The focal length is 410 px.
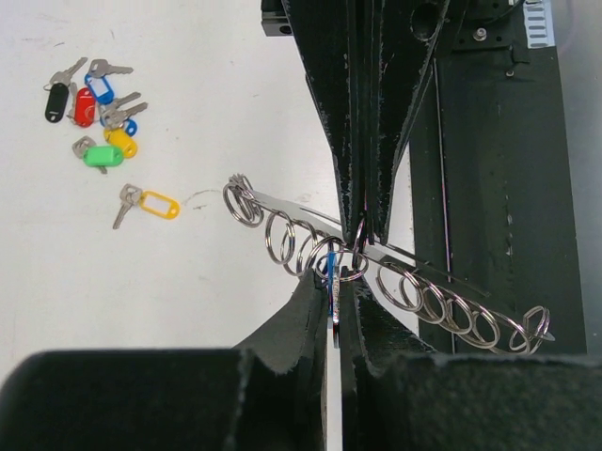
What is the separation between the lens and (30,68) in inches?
20.76

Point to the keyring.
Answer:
(447, 303)

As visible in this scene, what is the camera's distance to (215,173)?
47.0 centimetres

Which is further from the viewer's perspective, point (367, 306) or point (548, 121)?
point (548, 121)

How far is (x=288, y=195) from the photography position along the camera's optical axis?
452 mm

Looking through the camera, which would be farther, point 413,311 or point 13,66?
point 13,66

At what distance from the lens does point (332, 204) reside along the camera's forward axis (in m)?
0.443

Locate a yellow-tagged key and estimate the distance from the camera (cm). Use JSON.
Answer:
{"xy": [150, 202], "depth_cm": 47.7}

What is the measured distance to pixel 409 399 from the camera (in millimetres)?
29

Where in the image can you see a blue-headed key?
(329, 265)

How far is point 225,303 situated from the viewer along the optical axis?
0.449 m

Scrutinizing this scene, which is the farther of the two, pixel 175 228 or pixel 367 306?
pixel 175 228

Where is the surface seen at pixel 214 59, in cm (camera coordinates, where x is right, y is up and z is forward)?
(-9.9, 19.3, 48.8)

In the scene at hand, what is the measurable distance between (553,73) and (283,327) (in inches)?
18.56

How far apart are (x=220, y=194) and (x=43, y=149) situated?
22.4cm

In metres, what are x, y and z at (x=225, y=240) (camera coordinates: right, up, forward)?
(-0.081, -0.016, 0.458)

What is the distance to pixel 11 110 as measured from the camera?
1.718 feet

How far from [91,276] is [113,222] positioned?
0.065 metres

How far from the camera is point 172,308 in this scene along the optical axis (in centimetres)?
45.8

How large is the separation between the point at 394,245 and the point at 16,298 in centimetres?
42.8
